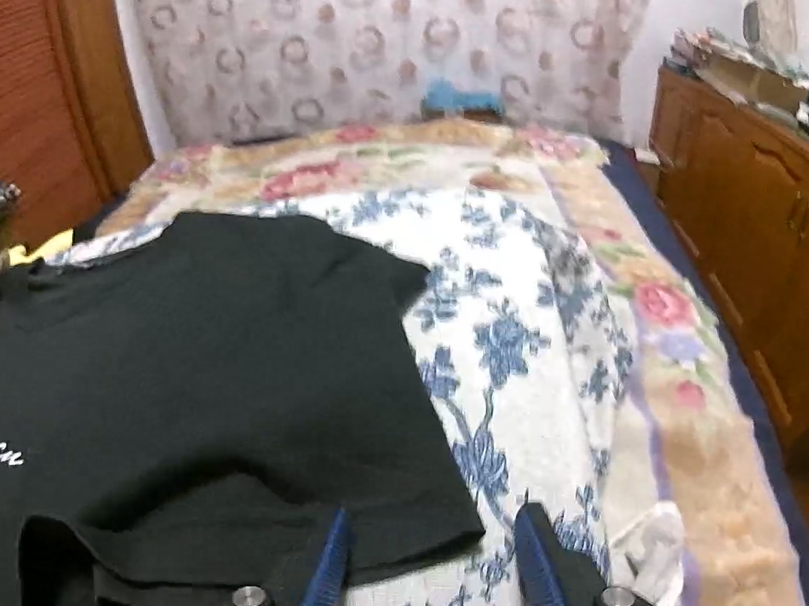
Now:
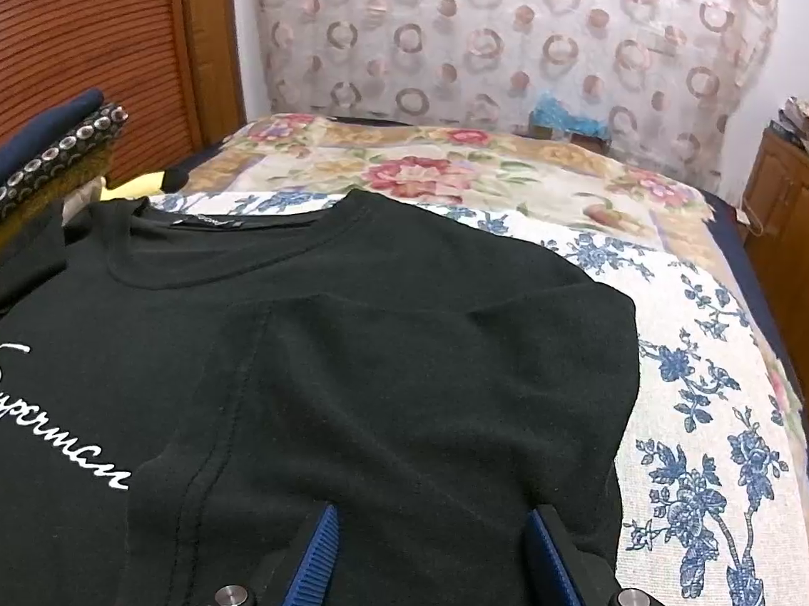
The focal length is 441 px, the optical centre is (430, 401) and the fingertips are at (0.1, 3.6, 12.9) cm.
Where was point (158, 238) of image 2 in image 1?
[49, 289]
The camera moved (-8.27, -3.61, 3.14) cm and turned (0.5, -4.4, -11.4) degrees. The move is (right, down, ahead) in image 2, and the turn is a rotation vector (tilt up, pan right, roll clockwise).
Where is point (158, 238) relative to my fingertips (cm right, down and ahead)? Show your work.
Match in image 1: (49, 289)
Lens distortion: too large to triangulate
Estimated depth ≈ 23.4 cm
Right of the camera ≈ -17.8 cm
Down from the camera ≈ -10.7 cm
Offset = (right, down, depth) - fingertips = (-17.8, -10.7, 23.4) - (0.1, 3.6, 12.9) = (-17.9, -14.3, 10.5) cm
Between the fingers? no
